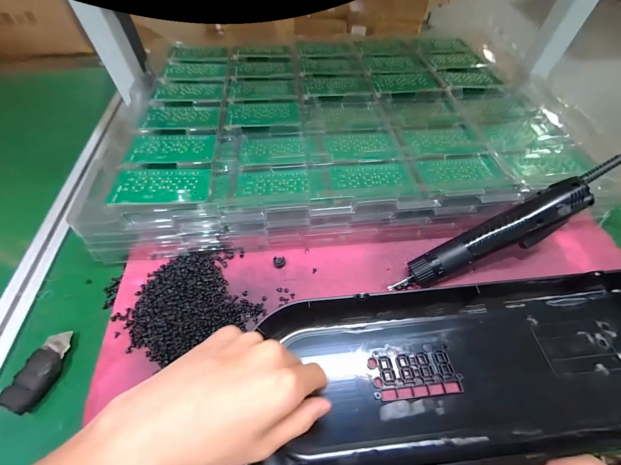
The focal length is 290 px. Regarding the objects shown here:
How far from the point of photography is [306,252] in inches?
14.44

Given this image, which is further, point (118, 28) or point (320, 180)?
point (118, 28)

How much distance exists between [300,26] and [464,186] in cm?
196.7

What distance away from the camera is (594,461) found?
21.9 cm

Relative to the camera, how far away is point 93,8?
41.2 centimetres

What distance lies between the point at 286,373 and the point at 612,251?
0.444 metres

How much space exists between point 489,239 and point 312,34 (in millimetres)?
2039

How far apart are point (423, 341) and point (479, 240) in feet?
0.409

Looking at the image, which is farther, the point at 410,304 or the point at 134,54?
the point at 134,54

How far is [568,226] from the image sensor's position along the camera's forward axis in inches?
15.18

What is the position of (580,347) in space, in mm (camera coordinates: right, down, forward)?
(278, 118, 297)

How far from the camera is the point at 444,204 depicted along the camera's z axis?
334 mm

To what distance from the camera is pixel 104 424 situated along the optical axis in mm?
162

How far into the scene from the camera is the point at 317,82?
477 millimetres

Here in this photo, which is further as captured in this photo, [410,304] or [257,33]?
[257,33]

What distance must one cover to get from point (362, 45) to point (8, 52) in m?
1.008

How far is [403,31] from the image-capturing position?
6.271ft

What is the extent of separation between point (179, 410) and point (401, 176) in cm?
32.8

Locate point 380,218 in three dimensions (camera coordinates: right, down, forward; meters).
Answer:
(0.085, -0.017, 0.349)

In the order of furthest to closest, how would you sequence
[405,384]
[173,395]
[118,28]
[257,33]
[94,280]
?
1. [257,33]
2. [118,28]
3. [94,280]
4. [405,384]
5. [173,395]

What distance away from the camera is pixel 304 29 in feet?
6.106

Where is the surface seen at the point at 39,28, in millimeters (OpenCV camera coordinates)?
(-772, -582, 822)

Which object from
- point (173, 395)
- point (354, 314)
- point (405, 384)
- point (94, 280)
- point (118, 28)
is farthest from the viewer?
point (118, 28)
